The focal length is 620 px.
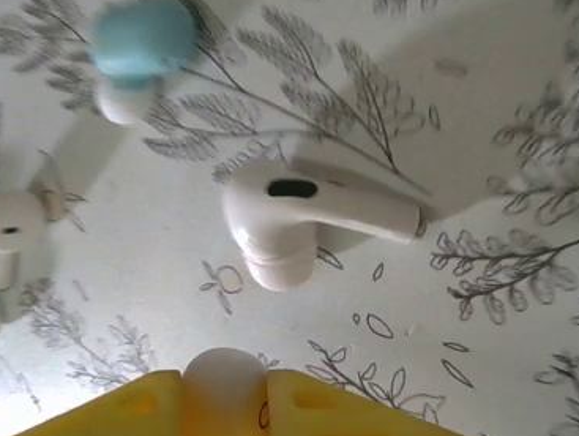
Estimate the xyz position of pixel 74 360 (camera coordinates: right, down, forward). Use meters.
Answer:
(-0.053, 0.035, 0.150)

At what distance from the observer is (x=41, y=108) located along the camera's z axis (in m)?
0.139

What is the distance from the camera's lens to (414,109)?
3.92 inches

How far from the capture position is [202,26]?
0.375ft

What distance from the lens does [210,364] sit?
91mm

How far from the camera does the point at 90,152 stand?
134mm

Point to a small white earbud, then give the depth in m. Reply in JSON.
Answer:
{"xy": [223, 403], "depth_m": 0.088}

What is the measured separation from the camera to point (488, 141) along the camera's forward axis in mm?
95

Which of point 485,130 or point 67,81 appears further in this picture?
point 67,81

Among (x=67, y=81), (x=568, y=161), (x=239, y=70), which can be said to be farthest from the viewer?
(x=67, y=81)

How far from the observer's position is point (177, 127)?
12.2cm

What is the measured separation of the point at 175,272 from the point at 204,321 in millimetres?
12

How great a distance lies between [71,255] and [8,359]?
4.4 centimetres

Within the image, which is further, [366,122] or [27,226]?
[27,226]

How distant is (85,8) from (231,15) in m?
0.038

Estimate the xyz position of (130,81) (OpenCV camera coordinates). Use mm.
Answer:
(-30, -26, 113)

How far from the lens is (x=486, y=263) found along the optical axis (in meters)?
0.099

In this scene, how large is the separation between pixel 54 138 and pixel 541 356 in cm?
10.9
